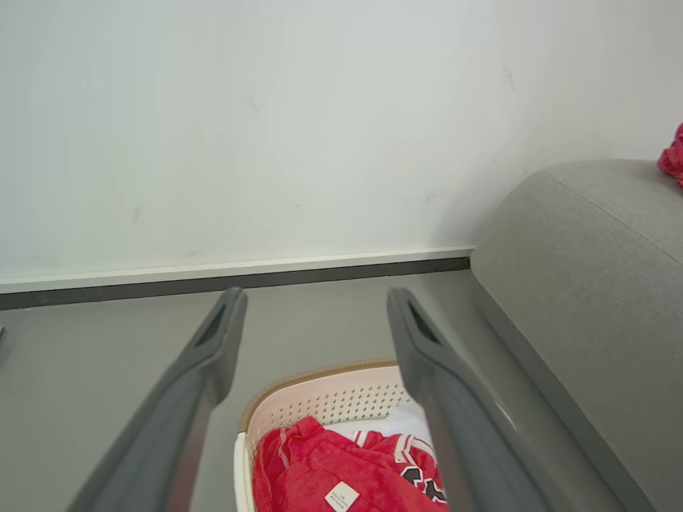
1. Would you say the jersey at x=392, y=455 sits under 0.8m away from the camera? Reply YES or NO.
YES.
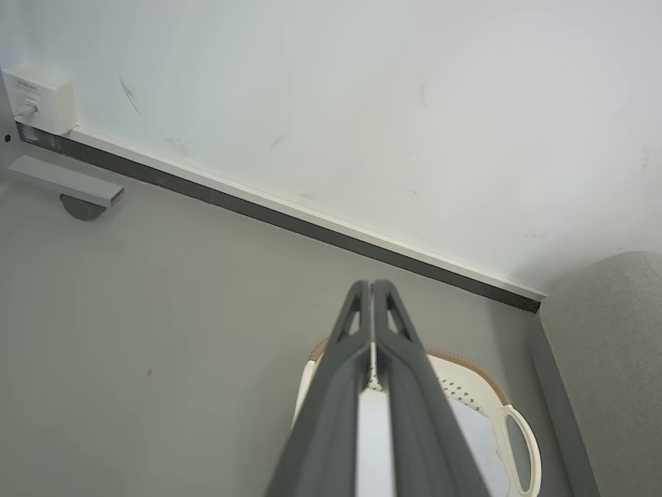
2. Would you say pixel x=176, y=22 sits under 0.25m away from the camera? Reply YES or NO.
NO.
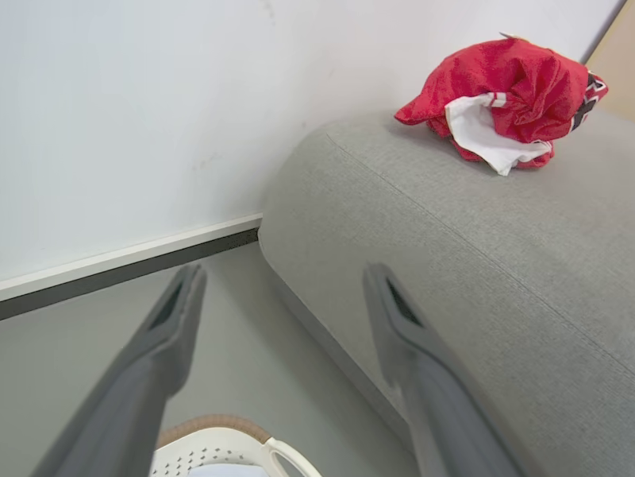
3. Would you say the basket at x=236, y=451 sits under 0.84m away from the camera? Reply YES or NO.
YES.
